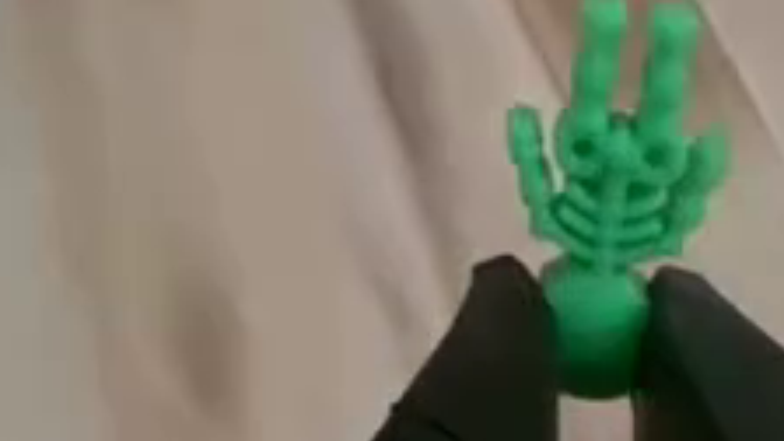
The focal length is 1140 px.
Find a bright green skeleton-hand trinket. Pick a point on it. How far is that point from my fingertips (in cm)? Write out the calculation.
Where the fingertips would meet: pixel (617, 315), depth ≈ 10.9 cm
Bright green skeleton-hand trinket: pixel (607, 159), depth ≈ 9.9 cm
Ahead = object depth - fingertip depth = 9.9 - 10.9 = -1.0 cm
Right of the fingertips ≈ -0.2 cm
Down from the fingertips ≈ -1.5 cm
Total distance = sqrt(ahead^2 + right^2 + down^2) = sqrt((-1.0)^2 + (-0.2)^2 + (-1.5)^2) = 1.8 cm
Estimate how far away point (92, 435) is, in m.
0.291
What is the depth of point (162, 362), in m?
0.294
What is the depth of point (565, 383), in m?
0.078
